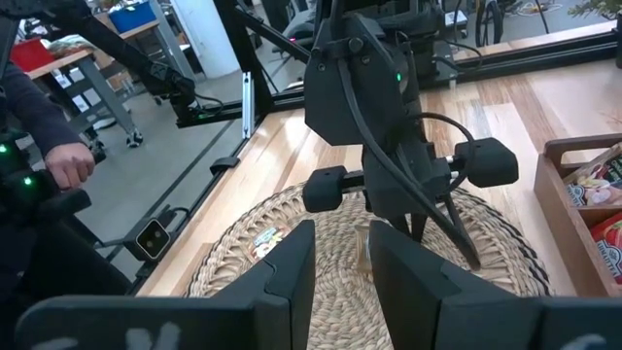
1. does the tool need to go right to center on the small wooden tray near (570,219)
yes
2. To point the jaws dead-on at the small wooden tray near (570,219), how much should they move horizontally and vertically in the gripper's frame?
Move the gripper 21.0 centimeters to the right and 7.2 centimeters down.
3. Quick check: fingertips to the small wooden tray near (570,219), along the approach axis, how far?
About 14.2 centimeters along the axis.
